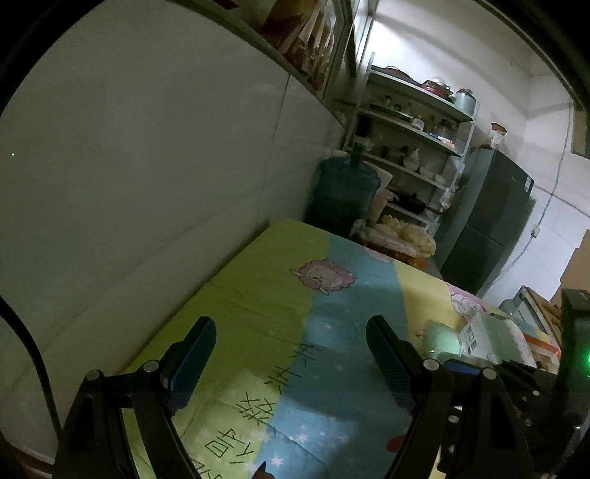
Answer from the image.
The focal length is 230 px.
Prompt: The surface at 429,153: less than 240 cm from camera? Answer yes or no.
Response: Yes

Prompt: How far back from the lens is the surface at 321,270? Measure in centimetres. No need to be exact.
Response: That's 32 cm.

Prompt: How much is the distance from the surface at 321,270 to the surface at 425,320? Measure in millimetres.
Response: I'd say 171 mm.

